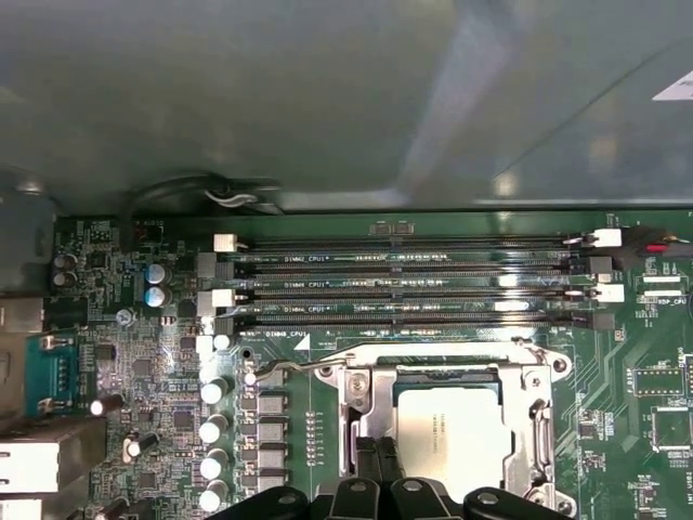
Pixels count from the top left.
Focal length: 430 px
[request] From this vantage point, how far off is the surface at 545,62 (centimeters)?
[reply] 6.7 cm
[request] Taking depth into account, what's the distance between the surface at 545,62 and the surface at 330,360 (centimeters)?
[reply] 12.9 cm
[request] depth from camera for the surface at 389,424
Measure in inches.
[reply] 6.5 in
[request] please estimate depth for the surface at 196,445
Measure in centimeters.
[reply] 17.1 cm
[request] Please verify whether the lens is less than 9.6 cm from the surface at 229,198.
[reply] No
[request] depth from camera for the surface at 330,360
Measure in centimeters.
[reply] 16.9 cm
